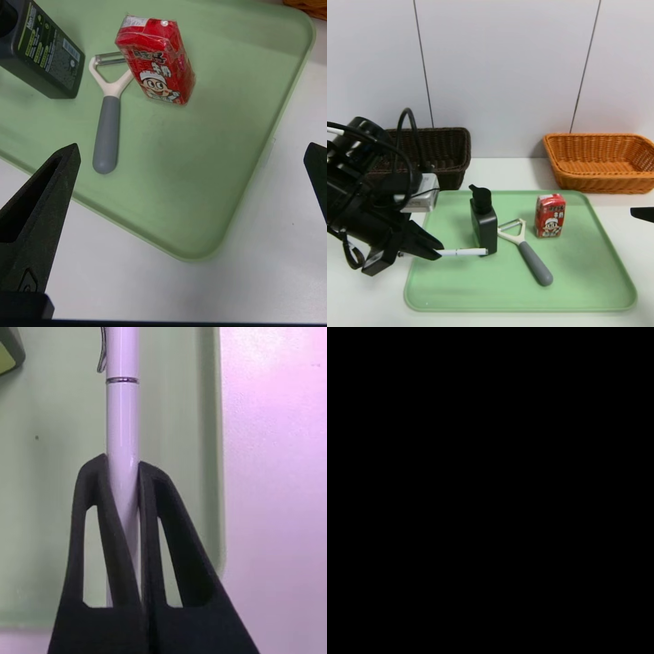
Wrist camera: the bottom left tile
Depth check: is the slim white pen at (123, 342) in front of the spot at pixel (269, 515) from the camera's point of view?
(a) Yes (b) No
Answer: (a) Yes
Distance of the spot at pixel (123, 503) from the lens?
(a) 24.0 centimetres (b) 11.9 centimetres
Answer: (b) 11.9 centimetres
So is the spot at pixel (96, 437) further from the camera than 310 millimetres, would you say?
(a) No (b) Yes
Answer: (a) No
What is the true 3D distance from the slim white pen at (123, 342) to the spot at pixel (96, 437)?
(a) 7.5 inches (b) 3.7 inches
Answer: (b) 3.7 inches
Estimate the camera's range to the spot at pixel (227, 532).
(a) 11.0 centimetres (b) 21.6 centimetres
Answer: (b) 21.6 centimetres
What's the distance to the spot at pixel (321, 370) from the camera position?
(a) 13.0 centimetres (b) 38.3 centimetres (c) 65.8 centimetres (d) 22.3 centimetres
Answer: (d) 22.3 centimetres
